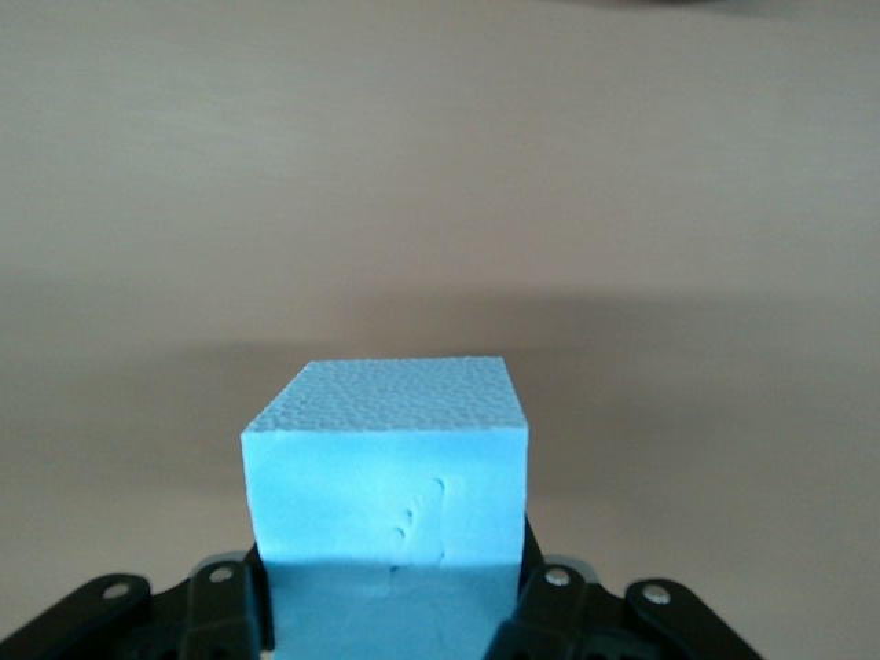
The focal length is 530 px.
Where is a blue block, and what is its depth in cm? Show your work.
Position in the image: (387, 464)
Edge pixels: (250, 508), (524, 508)
Size in the image = 524 - 250 = 274 px
Real size ~ 6.0 cm
Distance = focal length * real size / size in the image = 530 * 6.0 / 274 = 11.6 cm
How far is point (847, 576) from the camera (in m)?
0.301
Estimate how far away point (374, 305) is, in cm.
25.3
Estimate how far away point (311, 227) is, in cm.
24.4
